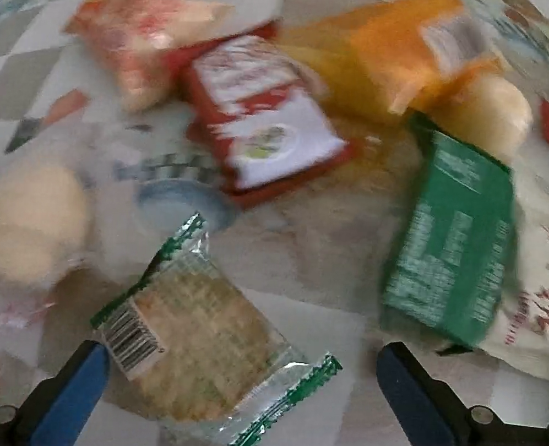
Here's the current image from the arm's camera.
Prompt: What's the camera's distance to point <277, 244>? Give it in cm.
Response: 12.9 centimeters

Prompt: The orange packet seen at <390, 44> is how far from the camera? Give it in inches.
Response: 4.2 inches

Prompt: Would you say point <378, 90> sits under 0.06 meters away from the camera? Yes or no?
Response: No

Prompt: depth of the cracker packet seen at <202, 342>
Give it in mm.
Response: 99 millimeters

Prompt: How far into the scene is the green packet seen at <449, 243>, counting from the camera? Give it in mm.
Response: 102 millimeters

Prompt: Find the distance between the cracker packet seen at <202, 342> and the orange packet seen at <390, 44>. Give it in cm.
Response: 12.2 centimeters

